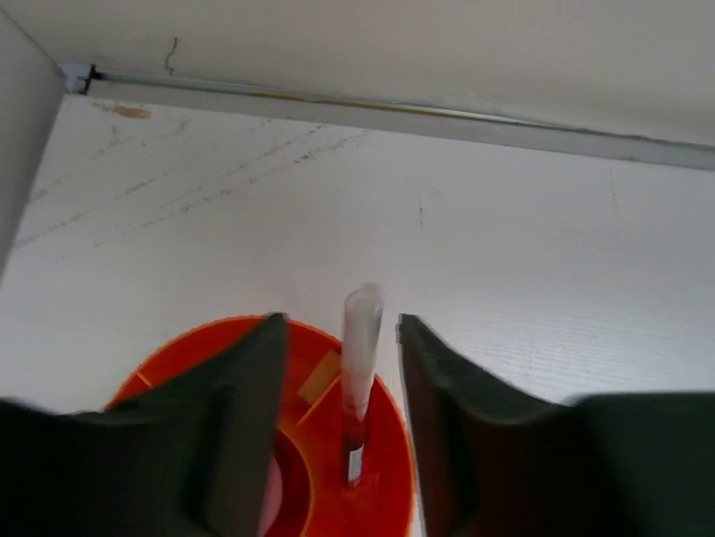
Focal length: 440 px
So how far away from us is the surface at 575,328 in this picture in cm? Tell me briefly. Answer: That's 30.4 centimetres.
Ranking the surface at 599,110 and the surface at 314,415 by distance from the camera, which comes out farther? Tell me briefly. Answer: Probably the surface at 599,110.
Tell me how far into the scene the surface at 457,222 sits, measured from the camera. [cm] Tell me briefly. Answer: Approximately 32.3 centimetres.
